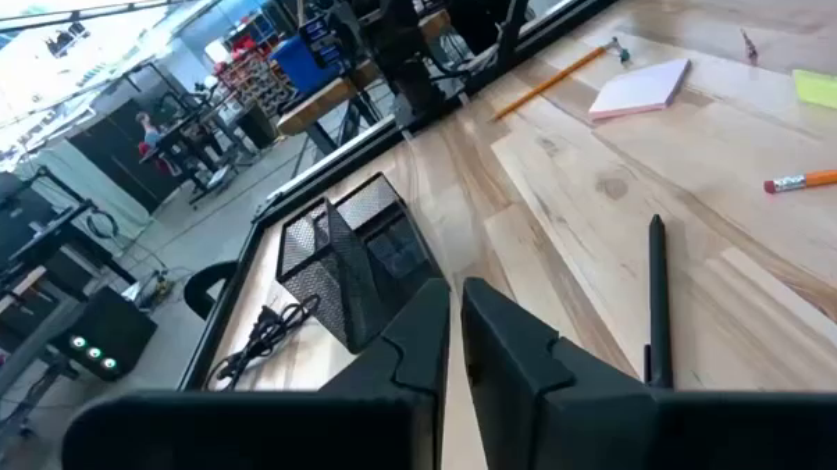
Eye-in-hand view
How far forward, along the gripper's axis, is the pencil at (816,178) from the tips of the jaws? That'd be 16.8 cm.
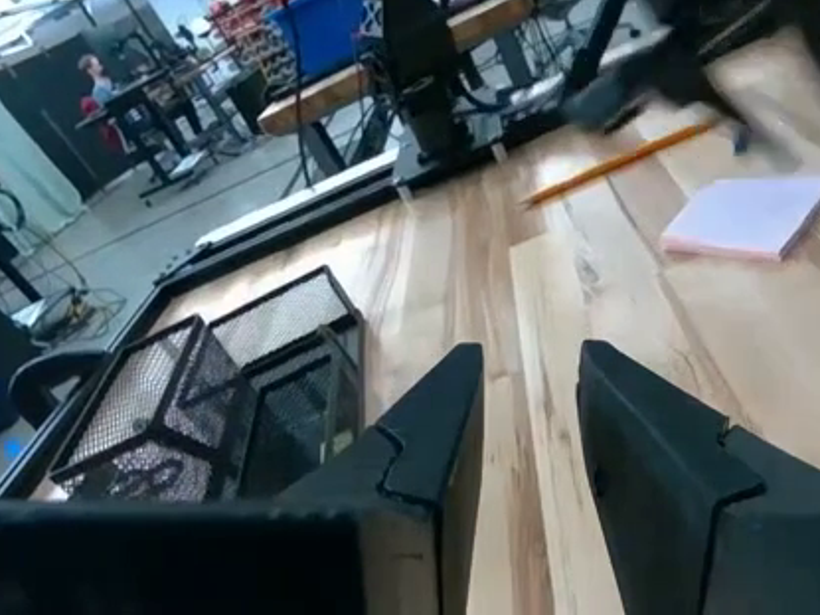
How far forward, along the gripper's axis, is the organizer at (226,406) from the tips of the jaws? That'd be 21.4 cm.
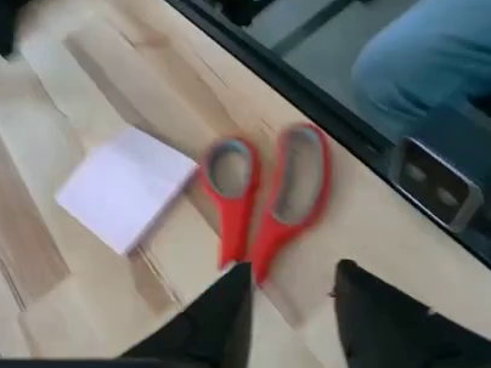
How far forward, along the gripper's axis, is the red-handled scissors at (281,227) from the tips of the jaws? That'd be 11.7 cm.
